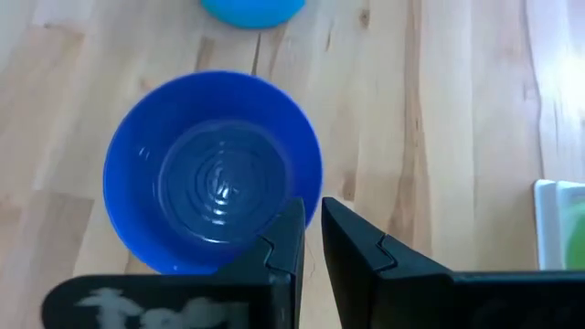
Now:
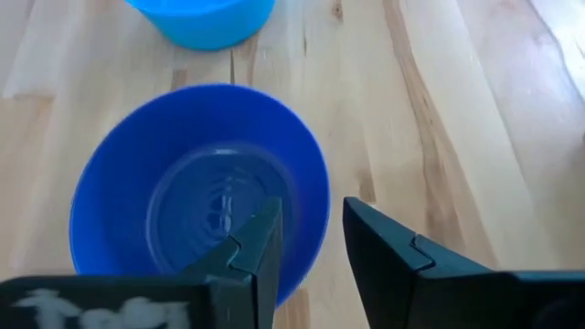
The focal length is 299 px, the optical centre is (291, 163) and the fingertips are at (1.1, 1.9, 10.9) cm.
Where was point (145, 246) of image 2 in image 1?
[157, 199]
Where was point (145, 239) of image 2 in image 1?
[157, 194]
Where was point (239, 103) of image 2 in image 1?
[255, 94]
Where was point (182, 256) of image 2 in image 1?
[186, 211]
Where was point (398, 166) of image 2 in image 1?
[379, 172]
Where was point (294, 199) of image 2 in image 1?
[289, 182]
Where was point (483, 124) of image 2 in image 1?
[458, 155]
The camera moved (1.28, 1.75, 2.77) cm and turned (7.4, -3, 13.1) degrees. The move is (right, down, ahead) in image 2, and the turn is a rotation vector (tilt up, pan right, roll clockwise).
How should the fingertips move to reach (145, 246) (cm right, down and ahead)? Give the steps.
Same point in image 1: (157, 199)
Lens distortion: small
With the camera's turn undone = (157, 199) rotated by (-7.4, 3, -13.1) degrees = (188, 266)
Disparity in x = 188 - 145 = 43 px
Pixels from centre = 188 - 291 = -103 px
Depth = (focal length * move right - pixels from centre * move ahead) / disparity = (299 * 1.28 - (-103) * 2.77) / 43 = (382.72 - (-285.31)) / 43 = 668.03 / 43 = 15.5 cm
Right of the camera = (x - centre x) * depth / focal length = (145 - 291) * 15.5 / 299 = -7.6 cm
Down from the camera = (y - centre y) * depth / focal length = (246 - 163) * 15.5 / 299 = 4.3 cm
From the fingertips = (right, down, depth) - fingertips = (-7.6, 4.3, 15.5) - (1.1, 1.9, 10.9) = (-8.7, 2.4, 4.6) cm
If I closed now, would that point be between the fingertips? no
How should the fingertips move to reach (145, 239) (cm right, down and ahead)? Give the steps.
Same point in image 1: (157, 194)
Lens distortion: small
With the camera's turn undone = (157, 194) rotated by (-7.4, 3, -13.1) degrees = (187, 261)
Disparity in x = 187 - 145 = 42 px
Pixels from centre = 187 - 291 = -104 px
Depth = (focal length * move right - pixels from centre * move ahead) / disparity = (299 * 1.28 - (-104) * 2.77) / 42 = (382.72 - (-288.08)) / 42 = 670.8 / 42 = 16.0 cm
Right of the camera = (x - centre x) * depth / focal length = (145 - 291) * 16.0 / 299 = -7.8 cm
Down from the camera = (y - centre y) * depth / focal length = (239 - 163) * 16.0 / 299 = 4.1 cm
From the fingertips = (right, down, depth) - fingertips = (-7.8, 4.1, 16.0) - (1.1, 1.9, 10.9) = (-8.9, 2.2, 5.1) cm
If I closed now, would that point be between the fingertips? no
